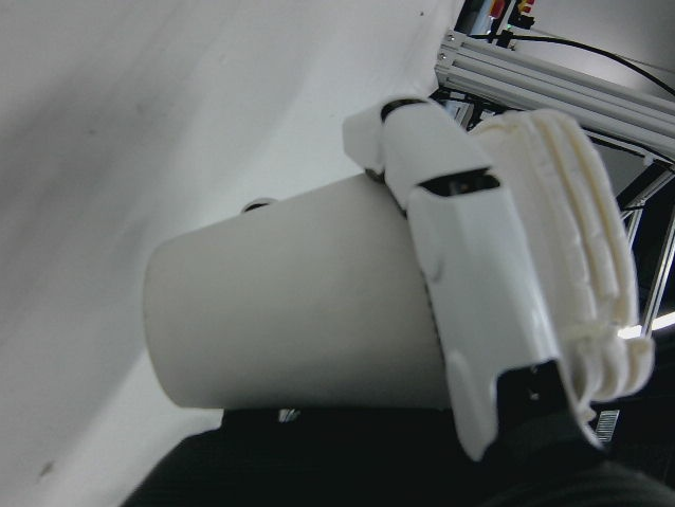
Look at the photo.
Q: Does the spot at column 530, row 464 or the spot at column 378, row 193 sit farther from the camera?
A: the spot at column 378, row 193
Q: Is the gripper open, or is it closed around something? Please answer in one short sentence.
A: The gripper is closed around an object.
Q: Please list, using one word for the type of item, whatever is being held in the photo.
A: Cup
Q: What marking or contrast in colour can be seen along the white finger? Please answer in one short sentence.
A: The white finger has black sections at its joints.
Q: What's farther from the viewpoint: the white cup near column 285, row 318 or the spot at column 149, row 101?
A: the spot at column 149, row 101
Q: how far is it the white cup near column 285, row 318 to the spot at column 530, row 464
Use inches. Roughly is fine.
A: 2 inches
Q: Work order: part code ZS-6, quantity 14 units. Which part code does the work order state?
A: Part code ZS-6
